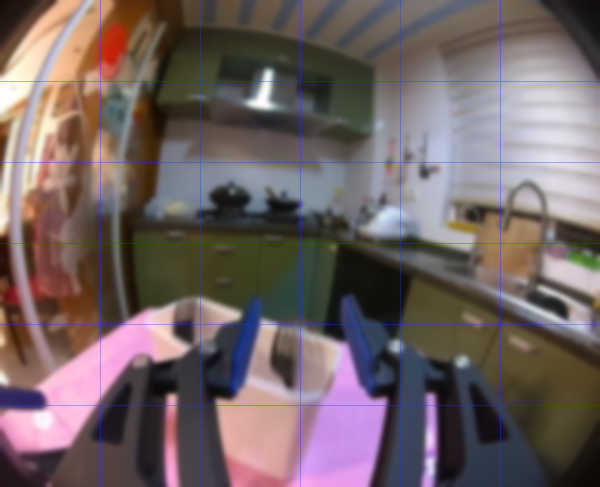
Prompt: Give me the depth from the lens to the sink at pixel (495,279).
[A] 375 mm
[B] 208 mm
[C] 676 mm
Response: [C] 676 mm

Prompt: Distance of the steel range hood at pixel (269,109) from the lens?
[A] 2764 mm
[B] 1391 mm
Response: [B] 1391 mm

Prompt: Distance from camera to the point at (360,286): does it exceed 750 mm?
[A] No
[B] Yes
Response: [B] Yes

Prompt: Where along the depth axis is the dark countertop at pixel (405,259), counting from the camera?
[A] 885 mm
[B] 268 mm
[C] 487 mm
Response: [A] 885 mm

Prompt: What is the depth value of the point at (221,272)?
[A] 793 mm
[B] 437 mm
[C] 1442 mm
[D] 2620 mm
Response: [C] 1442 mm

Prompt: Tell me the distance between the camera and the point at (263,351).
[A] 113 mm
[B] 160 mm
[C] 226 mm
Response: [B] 160 mm

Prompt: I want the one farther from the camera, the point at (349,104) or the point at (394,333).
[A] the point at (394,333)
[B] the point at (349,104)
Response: [B] the point at (349,104)

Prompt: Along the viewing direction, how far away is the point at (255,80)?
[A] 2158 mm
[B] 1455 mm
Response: [B] 1455 mm

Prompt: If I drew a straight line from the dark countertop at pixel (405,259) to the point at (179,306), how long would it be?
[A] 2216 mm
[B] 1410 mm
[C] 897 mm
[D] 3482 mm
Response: [C] 897 mm

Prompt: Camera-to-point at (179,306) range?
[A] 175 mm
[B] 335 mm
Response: [A] 175 mm

